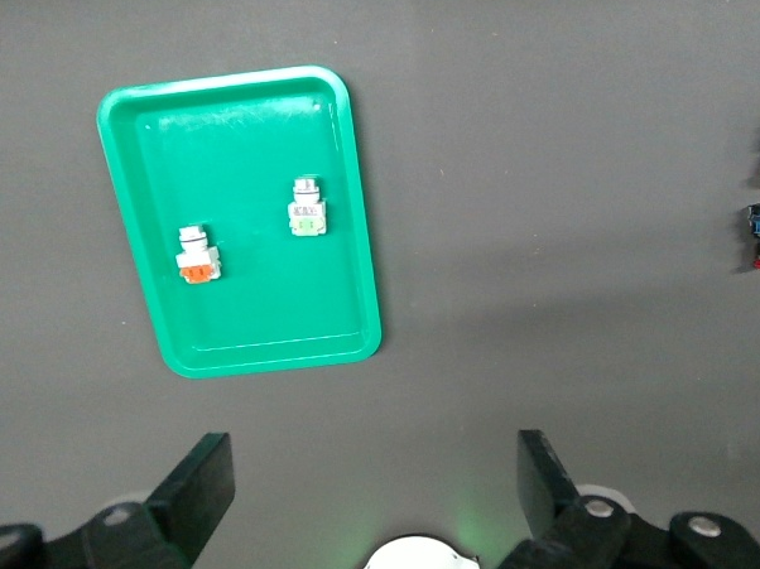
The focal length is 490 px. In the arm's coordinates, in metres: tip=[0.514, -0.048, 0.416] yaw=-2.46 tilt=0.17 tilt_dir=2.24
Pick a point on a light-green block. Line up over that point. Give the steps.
Light-green block: at (306, 206)
Where the gripper would land: (399, 241)
Error right in the image ≈ -0.099 m
Error up in the image ≈ 0.046 m
Image right, in the arm's axes = (cos(yaw), sin(yaw)) = (cos(-2.46), sin(-2.46)) = (-0.777, -0.630)
Image up, in the arm's axes = (-sin(yaw), cos(yaw)) = (0.630, -0.777)
Move = error right × image right + error up × image up = -0.099 × (-0.777, -0.630) + 0.046 × (0.630, -0.777) = (0.106, 0.027) m
New position = tip + move = (0.514, -0.048) + (0.106, 0.027) = (0.620, -0.021) m
Length of the move = √(0.106² + 0.027²) = 0.109 m
Lined up before the move (within 0.02 m)? 0.109 ≥ 0.02, so no
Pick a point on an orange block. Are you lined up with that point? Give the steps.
Orange block: at (196, 255)
Where the gripper would land: (399, 241)
Error right in the image ≈ -0.225 m
Error up in the image ≈ -0.006 m
Image right, in the arm's axes = (cos(yaw), sin(yaw)) = (cos(-2.46), sin(-2.46)) = (-0.777, -0.630)
Image up, in the arm's axes = (-sin(yaw), cos(yaw)) = (0.630, -0.777)
Move = error right × image right + error up × image up = -0.225 × (-0.777, -0.630) + (-0.006) × (0.630, -0.777) = (0.171, 0.146) m
New position = tip + move = (0.514, -0.048) + (0.171, 0.146) = (0.685, 0.098) m
Length of the move = √(0.171² + 0.146²) = 0.225 m
Lined up (within 0.02 m)? 0.225 ≥ 0.02, so no
